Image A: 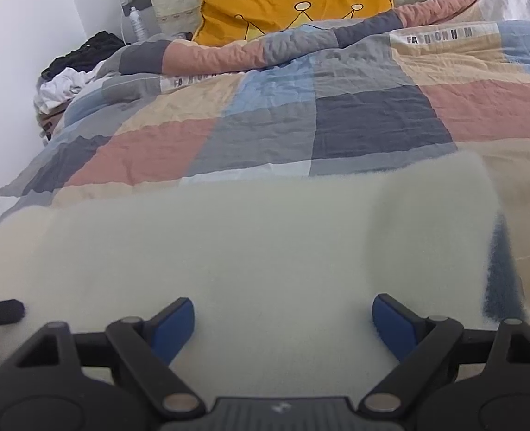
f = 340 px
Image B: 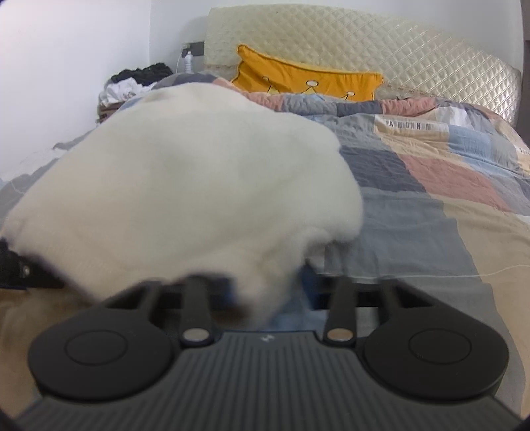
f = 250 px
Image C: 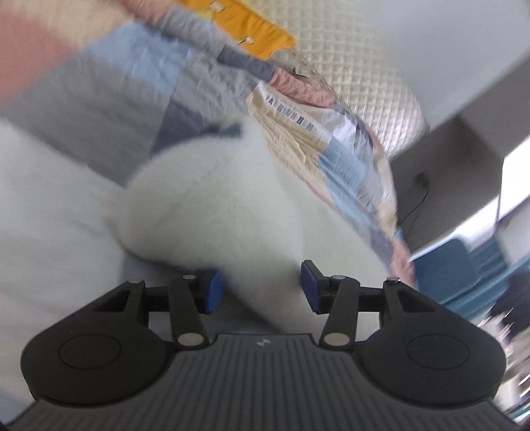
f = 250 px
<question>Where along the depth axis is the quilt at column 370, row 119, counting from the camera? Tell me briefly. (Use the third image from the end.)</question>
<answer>43.1 centimetres or so.</answer>
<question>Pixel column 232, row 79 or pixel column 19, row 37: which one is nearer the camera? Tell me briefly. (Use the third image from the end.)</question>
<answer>pixel column 232, row 79</answer>
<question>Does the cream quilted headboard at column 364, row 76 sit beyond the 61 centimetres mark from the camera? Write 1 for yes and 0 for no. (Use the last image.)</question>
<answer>1</answer>
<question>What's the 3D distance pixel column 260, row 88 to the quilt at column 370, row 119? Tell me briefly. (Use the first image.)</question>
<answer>Just about 28.8 centimetres.</answer>
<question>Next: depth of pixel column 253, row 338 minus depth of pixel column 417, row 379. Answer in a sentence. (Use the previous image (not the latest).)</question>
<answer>Pixel column 253, row 338 is farther by 2.0 centimetres.</answer>
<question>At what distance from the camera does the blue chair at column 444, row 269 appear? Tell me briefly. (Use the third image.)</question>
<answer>Around 114.7 centimetres.</answer>
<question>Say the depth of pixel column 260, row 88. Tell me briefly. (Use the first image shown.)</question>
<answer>64.5 centimetres or so.</answer>
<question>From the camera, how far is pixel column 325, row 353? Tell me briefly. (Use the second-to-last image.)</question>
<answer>Depth: 5.0 centimetres.</answer>
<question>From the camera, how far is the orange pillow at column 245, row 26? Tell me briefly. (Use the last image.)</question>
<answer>Depth: 66.7 centimetres.</answer>
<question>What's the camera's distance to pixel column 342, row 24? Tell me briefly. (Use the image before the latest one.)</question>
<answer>Looks like 105.1 centimetres.</answer>
